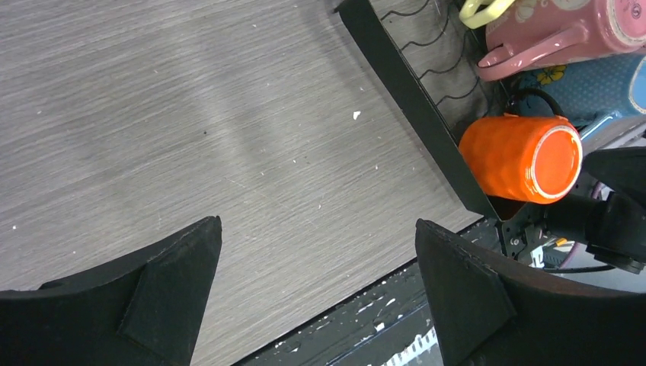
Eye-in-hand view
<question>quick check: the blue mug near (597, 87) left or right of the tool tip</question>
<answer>right</answer>
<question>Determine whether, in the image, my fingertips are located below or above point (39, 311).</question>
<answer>above</answer>
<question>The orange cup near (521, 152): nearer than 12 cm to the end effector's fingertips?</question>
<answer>no</answer>
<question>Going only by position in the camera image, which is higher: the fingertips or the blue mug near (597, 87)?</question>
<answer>the blue mug near (597, 87)</answer>
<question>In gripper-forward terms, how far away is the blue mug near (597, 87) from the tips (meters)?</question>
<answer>0.195 m</answer>
